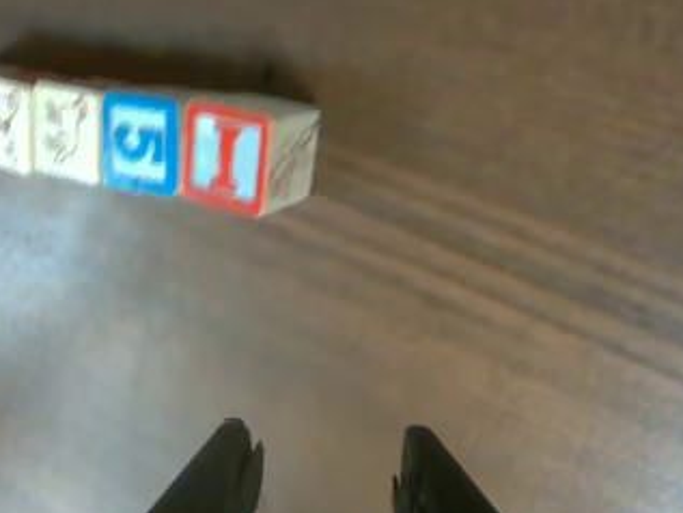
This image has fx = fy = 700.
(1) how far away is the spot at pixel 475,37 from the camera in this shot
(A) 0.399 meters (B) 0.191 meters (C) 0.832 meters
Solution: (B)
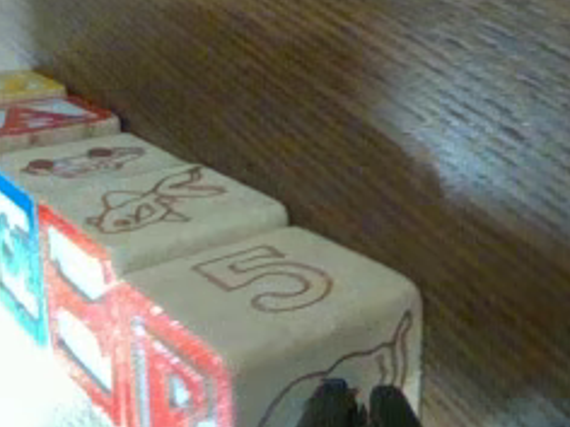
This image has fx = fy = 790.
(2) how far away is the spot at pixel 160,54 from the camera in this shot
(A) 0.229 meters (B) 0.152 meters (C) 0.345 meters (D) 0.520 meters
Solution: (B)
